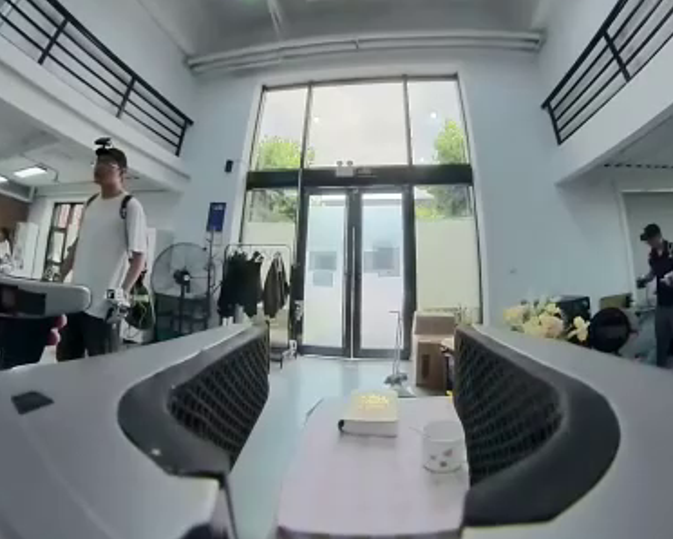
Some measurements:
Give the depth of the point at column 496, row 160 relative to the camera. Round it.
Around 10 feet
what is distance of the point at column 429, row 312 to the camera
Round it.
Around 11 feet
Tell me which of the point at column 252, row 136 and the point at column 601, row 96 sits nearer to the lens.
The point at column 601, row 96
